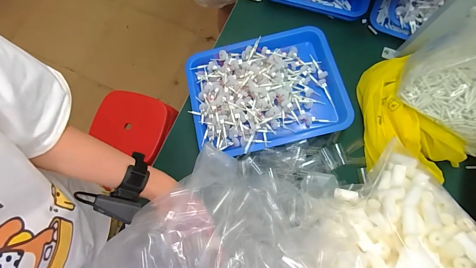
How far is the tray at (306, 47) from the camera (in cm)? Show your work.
Edges: (192, 109), (340, 74)
Real size: about 34.4 cm
Size in pixels = sqrt((340 - 192)^2 + (109 - 74)^2) = 152 px
Focal length: about 260 px
Distance from the camera = focal length * real size / size in pixels = 260 * 34.4 / 152 = 58.8 cm
